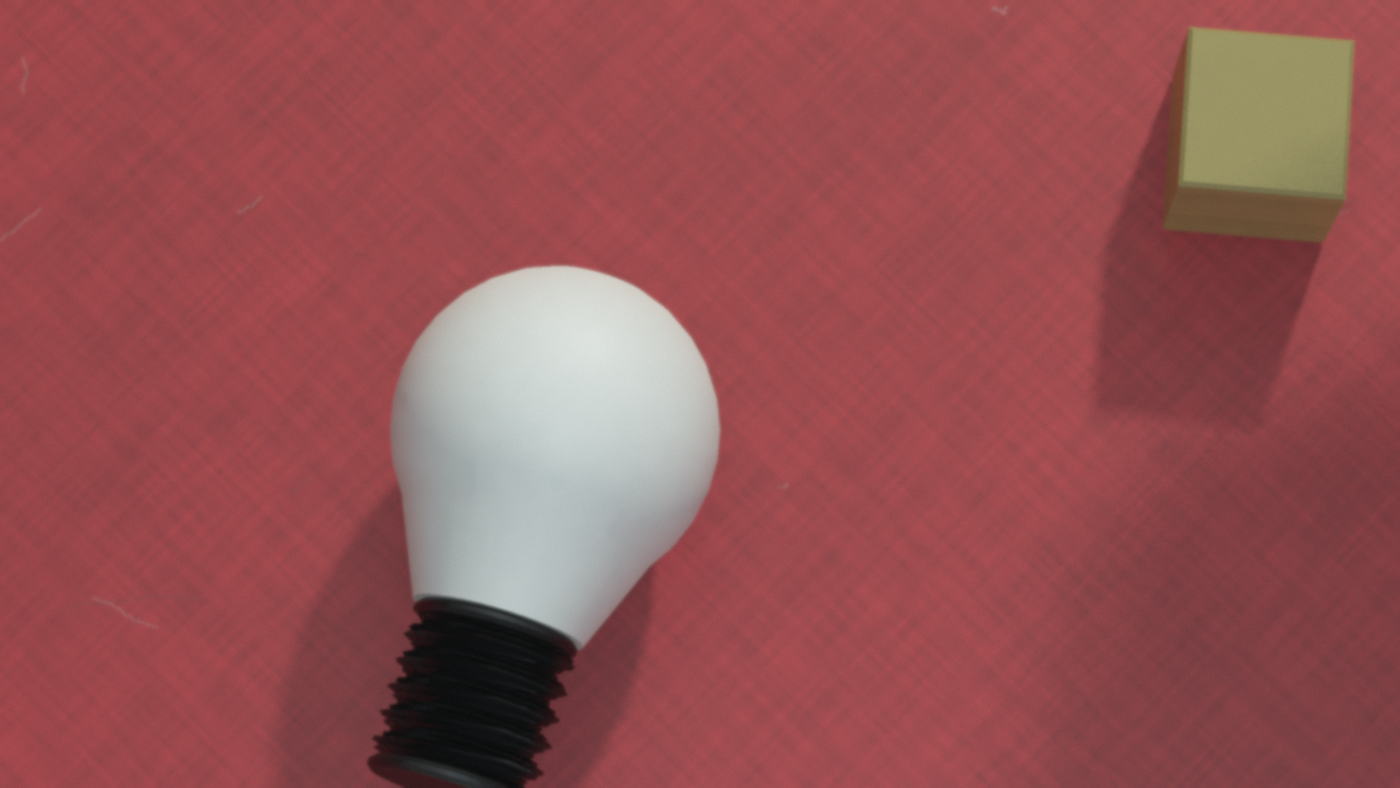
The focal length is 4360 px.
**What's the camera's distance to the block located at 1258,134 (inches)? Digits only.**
26

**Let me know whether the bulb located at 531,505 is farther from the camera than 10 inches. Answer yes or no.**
yes

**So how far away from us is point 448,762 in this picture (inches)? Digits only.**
25

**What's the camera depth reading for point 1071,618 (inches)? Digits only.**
26

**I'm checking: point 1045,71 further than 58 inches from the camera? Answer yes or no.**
no

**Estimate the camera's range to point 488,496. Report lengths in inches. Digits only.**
25

